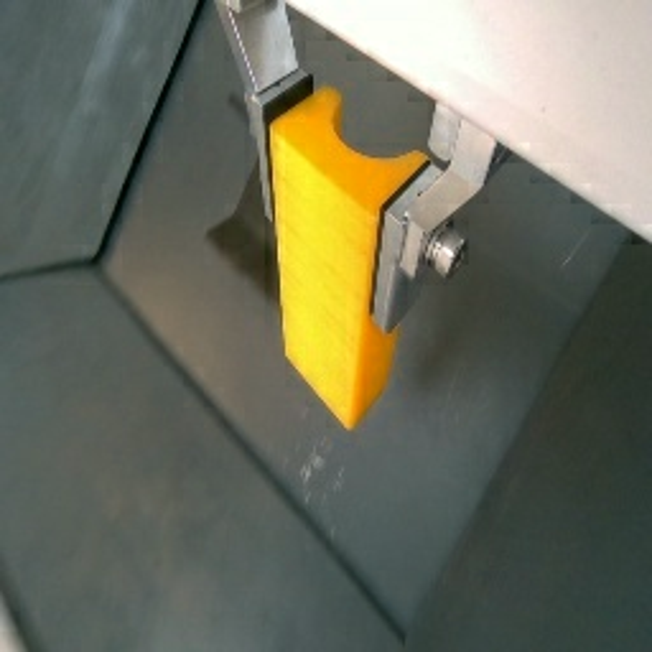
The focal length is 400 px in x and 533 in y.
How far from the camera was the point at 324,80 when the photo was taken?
0.416 meters

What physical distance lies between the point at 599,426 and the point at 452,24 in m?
0.266

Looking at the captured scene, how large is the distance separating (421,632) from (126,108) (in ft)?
1.756

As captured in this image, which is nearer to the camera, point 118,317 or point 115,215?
point 118,317

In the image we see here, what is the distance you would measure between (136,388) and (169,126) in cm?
25.0

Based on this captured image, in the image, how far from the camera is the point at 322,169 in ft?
0.395

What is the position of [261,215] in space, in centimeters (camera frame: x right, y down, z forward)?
(-6.2, -8.9, 42.7)

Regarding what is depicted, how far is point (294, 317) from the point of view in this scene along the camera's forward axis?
0.567 ft

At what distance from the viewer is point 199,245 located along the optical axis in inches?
18.32

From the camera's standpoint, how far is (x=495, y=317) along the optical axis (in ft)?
1.097

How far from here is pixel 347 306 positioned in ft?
0.459

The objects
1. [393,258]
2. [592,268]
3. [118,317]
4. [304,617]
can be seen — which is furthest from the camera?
[118,317]

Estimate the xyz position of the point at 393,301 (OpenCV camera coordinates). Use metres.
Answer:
(0.023, -0.006, 0.124)

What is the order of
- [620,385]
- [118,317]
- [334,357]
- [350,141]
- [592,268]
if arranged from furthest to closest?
[118,317], [350,141], [592,268], [620,385], [334,357]

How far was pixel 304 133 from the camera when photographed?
0.419 ft

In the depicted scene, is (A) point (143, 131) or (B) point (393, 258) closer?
(B) point (393, 258)

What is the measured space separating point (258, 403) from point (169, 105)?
1.020 ft

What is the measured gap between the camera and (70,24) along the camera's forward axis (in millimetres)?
460

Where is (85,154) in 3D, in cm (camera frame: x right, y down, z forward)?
(-29.2, -16.1, 49.2)

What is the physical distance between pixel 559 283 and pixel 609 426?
3.81 inches

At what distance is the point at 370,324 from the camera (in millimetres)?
143

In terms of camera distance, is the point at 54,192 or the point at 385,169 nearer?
the point at 385,169

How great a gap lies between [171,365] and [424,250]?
417mm
